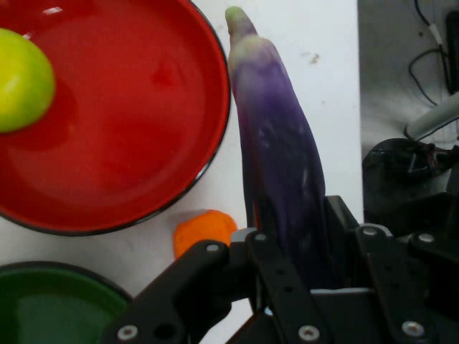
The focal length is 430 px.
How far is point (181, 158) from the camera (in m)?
0.395
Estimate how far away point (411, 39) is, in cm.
118.3
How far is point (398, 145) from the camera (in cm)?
104.9
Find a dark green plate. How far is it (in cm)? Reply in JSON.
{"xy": [53, 302], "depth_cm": 36.8}
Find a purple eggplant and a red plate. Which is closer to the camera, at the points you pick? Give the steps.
Purple eggplant: pixel (284, 183), depth ≈ 18.4 cm
Red plate: pixel (130, 132), depth ≈ 40.3 cm
Compare the depths: 18.4 < 40.3
Answer: purple eggplant
